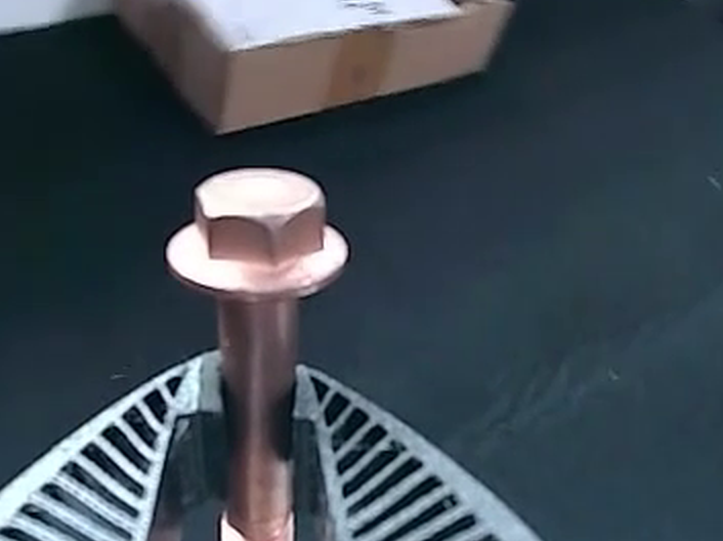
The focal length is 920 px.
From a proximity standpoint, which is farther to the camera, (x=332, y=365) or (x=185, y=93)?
(x=185, y=93)

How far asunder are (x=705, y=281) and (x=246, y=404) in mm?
392

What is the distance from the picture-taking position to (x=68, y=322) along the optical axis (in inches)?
13.72

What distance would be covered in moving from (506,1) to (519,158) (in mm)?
88

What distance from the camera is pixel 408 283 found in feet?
1.346

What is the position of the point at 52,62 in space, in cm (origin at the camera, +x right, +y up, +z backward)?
(-15.2, 10.2, -45.0)

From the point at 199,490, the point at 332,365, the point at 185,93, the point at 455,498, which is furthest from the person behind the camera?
the point at 185,93

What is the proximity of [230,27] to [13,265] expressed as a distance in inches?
6.31

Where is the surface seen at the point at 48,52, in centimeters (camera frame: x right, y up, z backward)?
(-15.5, 10.8, -45.4)

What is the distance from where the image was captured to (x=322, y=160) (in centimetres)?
45.3

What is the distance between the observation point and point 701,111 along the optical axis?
584 mm

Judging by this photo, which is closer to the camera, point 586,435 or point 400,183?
point 586,435

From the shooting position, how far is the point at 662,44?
2.081ft

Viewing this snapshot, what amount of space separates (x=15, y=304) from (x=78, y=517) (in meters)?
0.271

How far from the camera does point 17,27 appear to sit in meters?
0.461

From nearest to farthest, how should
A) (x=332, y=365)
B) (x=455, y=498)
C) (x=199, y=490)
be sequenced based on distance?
(x=455, y=498) → (x=199, y=490) → (x=332, y=365)

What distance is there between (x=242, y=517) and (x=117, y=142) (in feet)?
1.050

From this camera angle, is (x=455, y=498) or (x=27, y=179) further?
(x=27, y=179)

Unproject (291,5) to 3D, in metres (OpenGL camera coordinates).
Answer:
(-0.036, 0.137, -0.473)

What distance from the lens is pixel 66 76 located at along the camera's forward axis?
0.446 m

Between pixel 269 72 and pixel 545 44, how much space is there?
23.6 centimetres

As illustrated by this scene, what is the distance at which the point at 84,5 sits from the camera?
0.476 m

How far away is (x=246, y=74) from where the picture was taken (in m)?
0.420
